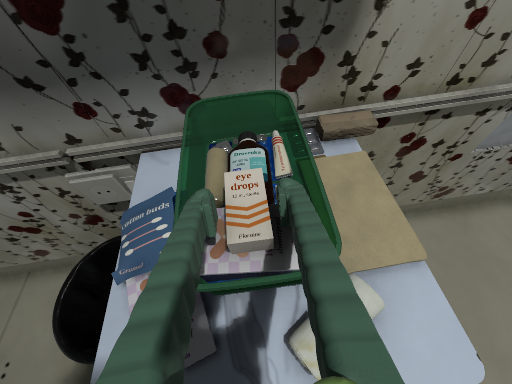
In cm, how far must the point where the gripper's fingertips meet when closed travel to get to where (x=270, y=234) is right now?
4.3

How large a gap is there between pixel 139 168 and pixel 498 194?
3.675ft

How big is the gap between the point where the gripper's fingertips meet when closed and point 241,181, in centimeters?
2.8

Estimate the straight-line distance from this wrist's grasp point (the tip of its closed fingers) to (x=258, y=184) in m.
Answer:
0.026

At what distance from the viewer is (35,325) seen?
688mm

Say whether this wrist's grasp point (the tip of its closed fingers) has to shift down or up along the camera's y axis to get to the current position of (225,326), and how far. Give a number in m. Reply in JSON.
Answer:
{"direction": "down", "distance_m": 0.129}

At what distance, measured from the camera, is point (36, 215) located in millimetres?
520

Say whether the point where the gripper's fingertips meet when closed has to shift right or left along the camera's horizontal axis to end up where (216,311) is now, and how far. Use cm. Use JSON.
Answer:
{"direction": "left", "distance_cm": 3.3}

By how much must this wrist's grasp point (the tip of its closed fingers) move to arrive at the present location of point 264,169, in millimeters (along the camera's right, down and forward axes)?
(21, -42, 61)

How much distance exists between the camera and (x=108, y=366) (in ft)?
0.220

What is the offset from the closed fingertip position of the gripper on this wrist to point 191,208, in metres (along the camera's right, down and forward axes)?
(-0.048, 0.003, -0.035)

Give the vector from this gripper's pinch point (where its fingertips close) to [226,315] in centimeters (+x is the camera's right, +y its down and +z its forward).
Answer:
(-2.2, 12.1, 0.4)

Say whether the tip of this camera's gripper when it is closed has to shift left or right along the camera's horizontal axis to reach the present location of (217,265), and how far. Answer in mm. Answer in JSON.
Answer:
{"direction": "left", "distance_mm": 30}

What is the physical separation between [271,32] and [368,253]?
29.1cm

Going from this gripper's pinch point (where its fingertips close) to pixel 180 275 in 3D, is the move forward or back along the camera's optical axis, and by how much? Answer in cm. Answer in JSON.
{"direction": "back", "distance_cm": 12.5}

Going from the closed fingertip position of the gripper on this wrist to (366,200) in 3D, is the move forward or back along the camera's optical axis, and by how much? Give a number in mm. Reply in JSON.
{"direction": "forward", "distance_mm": 56}

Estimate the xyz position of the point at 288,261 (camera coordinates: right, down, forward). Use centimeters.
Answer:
(3.3, 7.1, 22.5)

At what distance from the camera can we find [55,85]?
29.4 centimetres

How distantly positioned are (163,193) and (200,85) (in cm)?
16.3

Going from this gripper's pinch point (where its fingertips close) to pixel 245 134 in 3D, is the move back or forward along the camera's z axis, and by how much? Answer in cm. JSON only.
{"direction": "forward", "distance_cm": 10.4}
